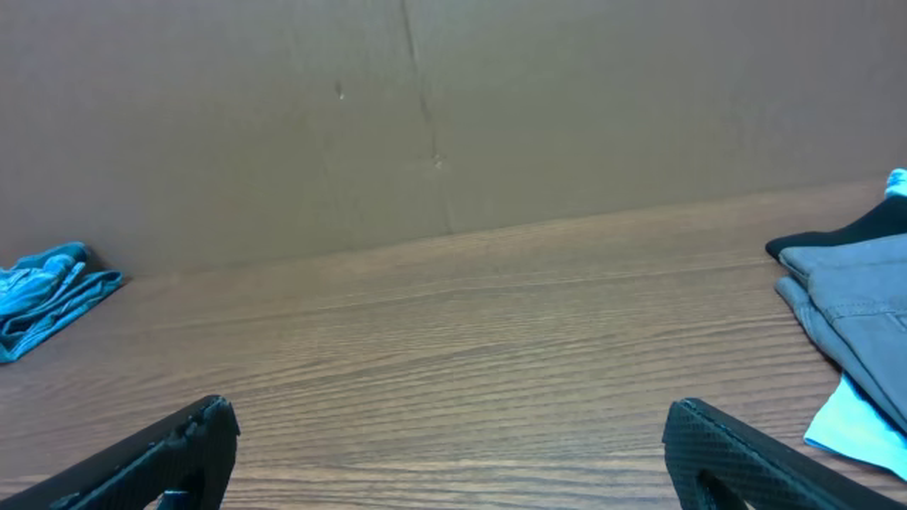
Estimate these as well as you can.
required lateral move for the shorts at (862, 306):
right
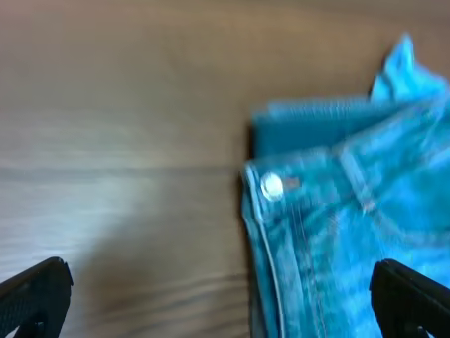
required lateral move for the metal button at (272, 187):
right
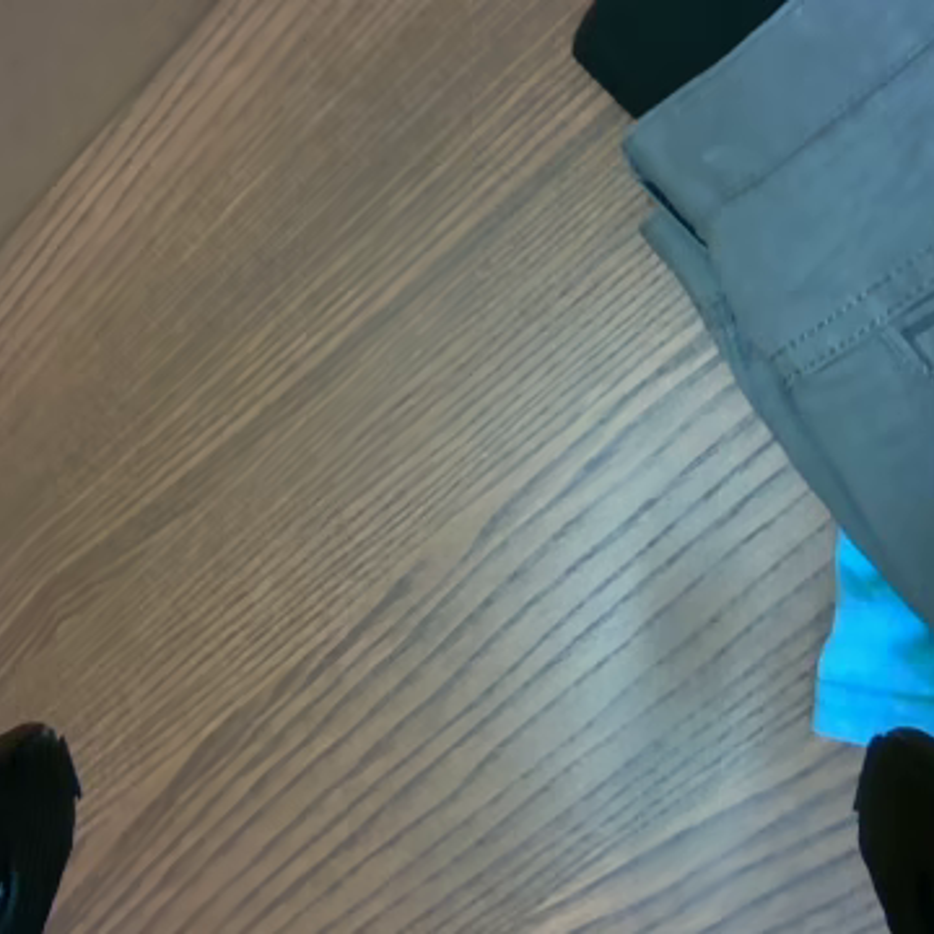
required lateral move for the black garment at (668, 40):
right
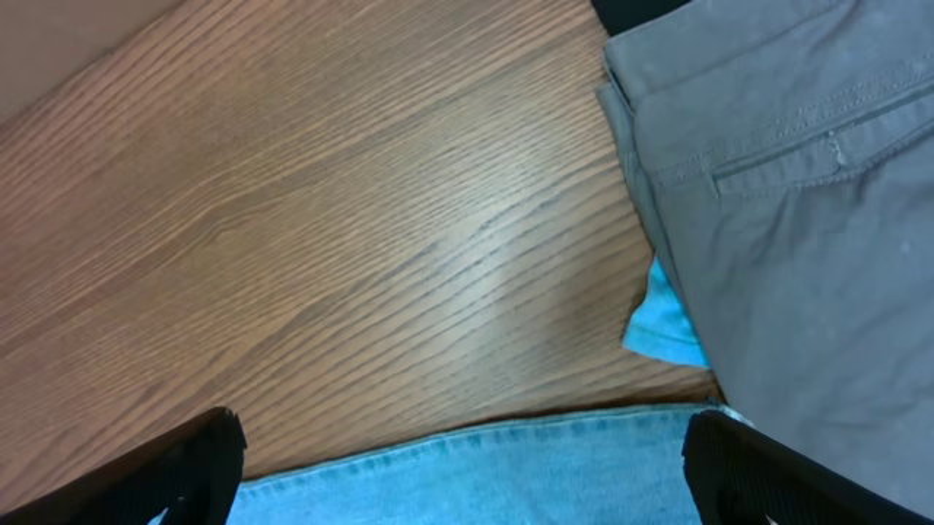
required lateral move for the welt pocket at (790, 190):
right
